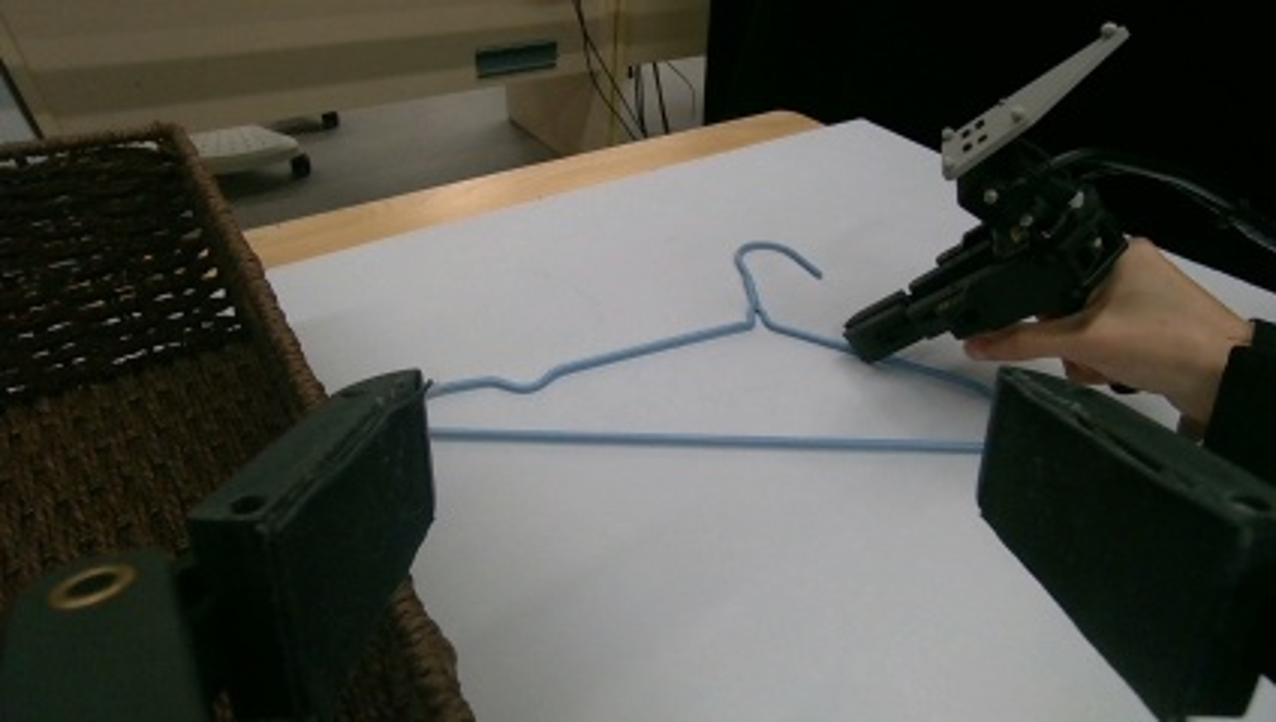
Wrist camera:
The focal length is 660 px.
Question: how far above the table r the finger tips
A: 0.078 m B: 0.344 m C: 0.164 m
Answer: C

